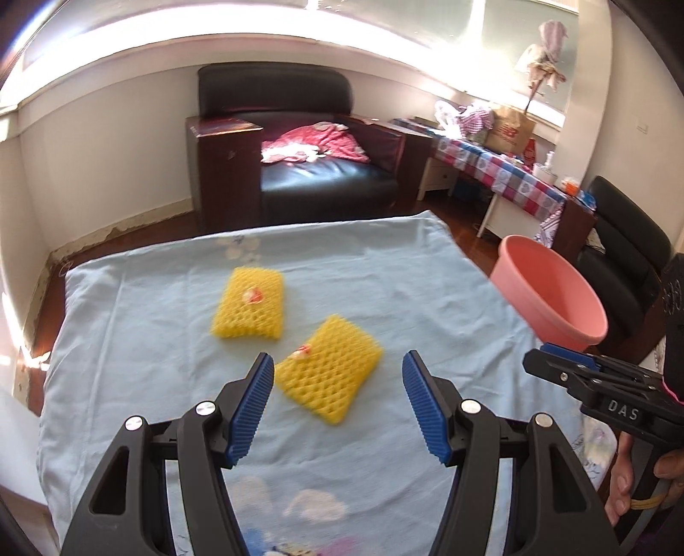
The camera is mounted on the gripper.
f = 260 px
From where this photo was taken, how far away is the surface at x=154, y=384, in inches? 6.3in.
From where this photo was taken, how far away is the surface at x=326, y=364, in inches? 7.5in.
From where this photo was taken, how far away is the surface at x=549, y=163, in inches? 41.9in.
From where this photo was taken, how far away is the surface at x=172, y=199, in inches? 45.5in.
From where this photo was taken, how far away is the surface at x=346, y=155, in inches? 40.1in.
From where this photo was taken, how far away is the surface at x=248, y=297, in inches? 8.6in.
